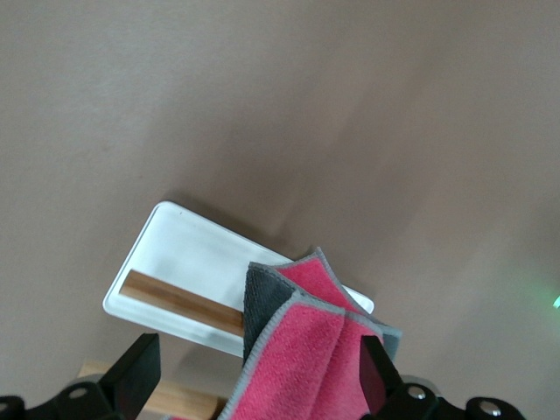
what depth is the spot at (286, 170) at
Measure in centimetres. Roughly is fine. Don't use digits.
Thirty centimetres.
Which is nearer in depth, the spot at (543, 183) or the spot at (185, 338)?
The spot at (185, 338).
How far from the camera would you say the spot at (325, 333) is, in centimetres? Roughly is fine. Don't use digits.
Nineteen centimetres.
What's the distance to the spot at (260, 302) from the camera position, in centimetres? Roughly is fine. Don't use digits.
Twenty centimetres.
Checking: how far is the spot at (266, 152) from my camera right now, in centimetres? Roughly is fine. Don't use digits.
Twenty-nine centimetres.
Say the depth of the spot at (206, 403). Measure in centimetres. Roughly is fine. Don't use digits.
Eighteen centimetres.
